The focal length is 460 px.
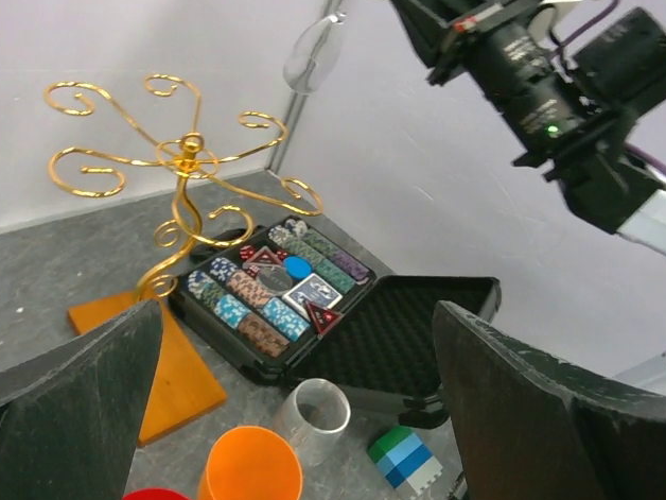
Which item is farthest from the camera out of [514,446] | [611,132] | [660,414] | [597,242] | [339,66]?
[339,66]

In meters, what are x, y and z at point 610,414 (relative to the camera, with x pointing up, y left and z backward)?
(-0.023, -0.038, -0.065)

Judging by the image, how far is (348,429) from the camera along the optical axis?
0.644 metres

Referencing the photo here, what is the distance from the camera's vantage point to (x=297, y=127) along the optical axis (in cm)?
107.6

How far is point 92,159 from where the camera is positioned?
0.740 metres

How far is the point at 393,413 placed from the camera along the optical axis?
52.0 cm

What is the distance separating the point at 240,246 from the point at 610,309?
2.098 ft

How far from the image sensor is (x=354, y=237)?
1066mm

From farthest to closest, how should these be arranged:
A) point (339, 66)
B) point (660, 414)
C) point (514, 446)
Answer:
point (339, 66) → point (514, 446) → point (660, 414)

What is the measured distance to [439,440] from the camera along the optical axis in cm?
69.6

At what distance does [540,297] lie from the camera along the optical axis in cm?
86.8

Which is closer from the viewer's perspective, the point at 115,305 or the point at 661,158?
the point at 115,305

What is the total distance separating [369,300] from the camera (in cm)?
79.9

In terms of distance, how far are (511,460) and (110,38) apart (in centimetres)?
73.3

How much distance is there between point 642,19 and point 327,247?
0.572 meters

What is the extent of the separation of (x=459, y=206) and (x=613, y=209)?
0.515 m

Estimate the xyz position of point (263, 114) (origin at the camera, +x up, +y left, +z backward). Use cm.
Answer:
(30.0, 15.5, -100.5)

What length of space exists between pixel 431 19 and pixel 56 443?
1.334ft

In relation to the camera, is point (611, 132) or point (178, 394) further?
point (178, 394)

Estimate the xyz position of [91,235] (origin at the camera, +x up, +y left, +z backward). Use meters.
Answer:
(0.024, 0.393, -0.720)

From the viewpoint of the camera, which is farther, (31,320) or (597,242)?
(597,242)

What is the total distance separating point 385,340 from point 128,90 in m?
0.559

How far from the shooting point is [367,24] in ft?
2.983
